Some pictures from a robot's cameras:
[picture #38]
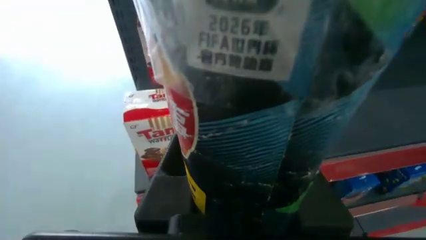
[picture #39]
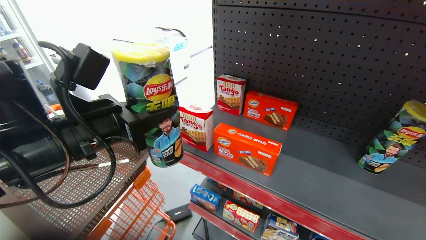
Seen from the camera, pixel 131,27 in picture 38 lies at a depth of 36 centimeters.
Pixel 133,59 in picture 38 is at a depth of 41 centimeters.
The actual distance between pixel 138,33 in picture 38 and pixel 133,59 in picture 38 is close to 6 centimeters.
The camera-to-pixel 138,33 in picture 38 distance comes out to 36 centimeters.
